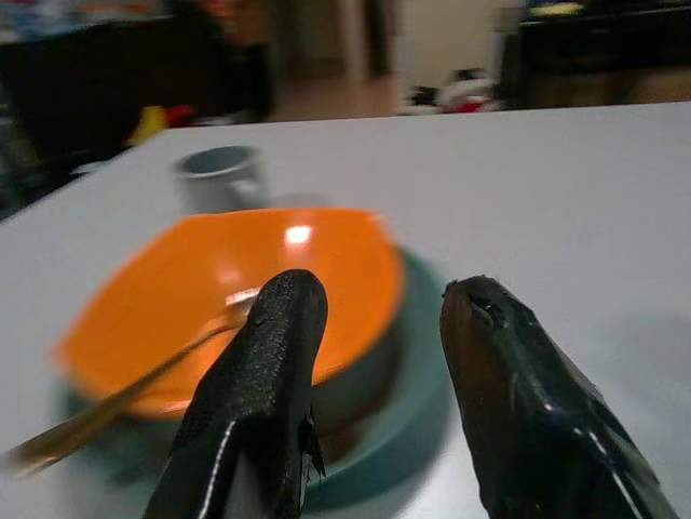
### How far is the surface at <271, 282> from me, looking through this camera?
about 9.0cm

### How far away from the viewer does the surface at <425, 280> sit?
about 30.7cm

### Is the surface at <298, 366> at less than 3cm from the camera?
no

